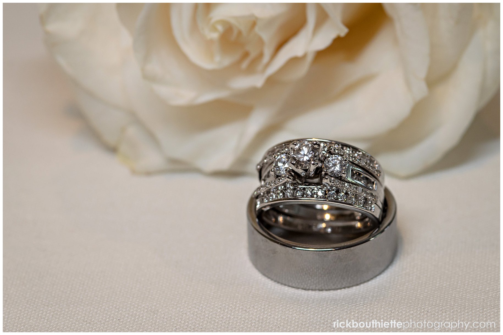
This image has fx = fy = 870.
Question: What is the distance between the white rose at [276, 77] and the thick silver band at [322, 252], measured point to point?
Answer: About 3.3 centimetres, straight-line.

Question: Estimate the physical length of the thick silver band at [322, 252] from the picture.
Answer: It measures roughly 2.4 centimetres.

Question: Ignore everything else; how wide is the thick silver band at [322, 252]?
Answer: Probably around 0.9 centimetres.

